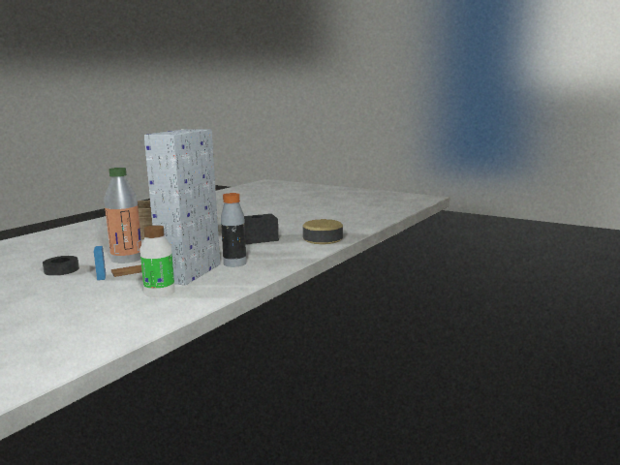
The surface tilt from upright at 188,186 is 0 degrees.
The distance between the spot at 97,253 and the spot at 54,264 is 9.9 centimetres.
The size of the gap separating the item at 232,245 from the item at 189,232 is 0.6 centimetres.
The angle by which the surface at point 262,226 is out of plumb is 0 degrees.
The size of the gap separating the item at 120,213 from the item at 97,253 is 6.3 centimetres.
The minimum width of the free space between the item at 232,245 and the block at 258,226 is 10.0 centimetres.
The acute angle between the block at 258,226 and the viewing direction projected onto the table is 71 degrees.
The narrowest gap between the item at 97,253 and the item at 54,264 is 5.4 centimetres.
